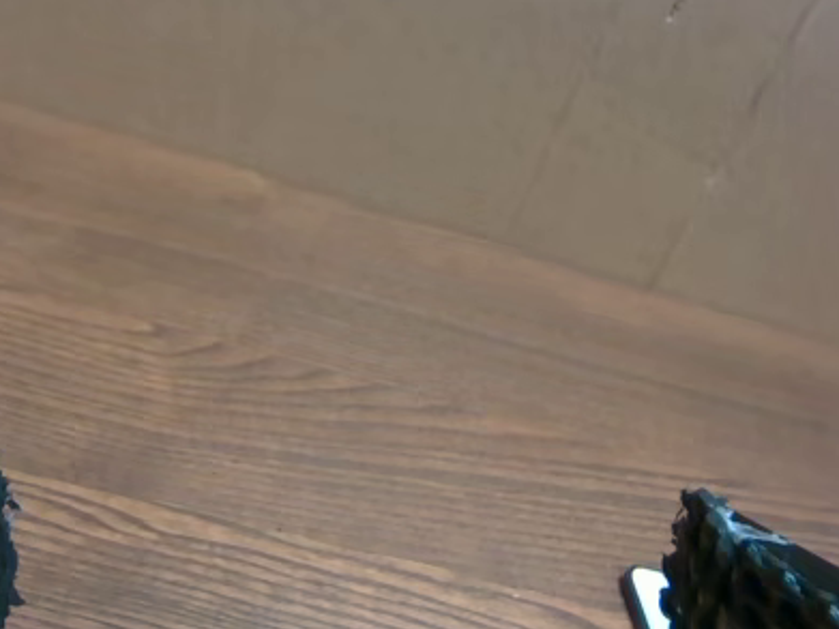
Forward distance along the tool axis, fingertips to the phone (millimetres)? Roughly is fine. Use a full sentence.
Along the gripper's pointing direction, the phone lies ahead of the fingertips by 160 millimetres.
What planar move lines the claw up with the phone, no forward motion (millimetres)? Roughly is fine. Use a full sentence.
Lining up the fingers on the phone means moving them 137 millimetres to the right and 195 millimetres down.
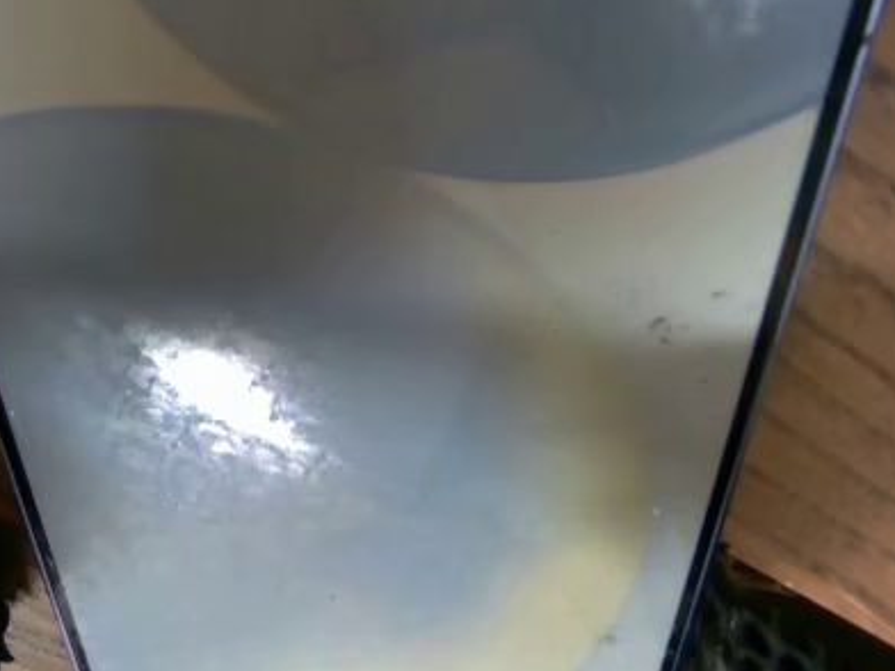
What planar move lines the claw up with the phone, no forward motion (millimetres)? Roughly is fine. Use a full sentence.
Lining up the fingers on the phone means moving them 3 millimetres to the right and 56 millimetres up.
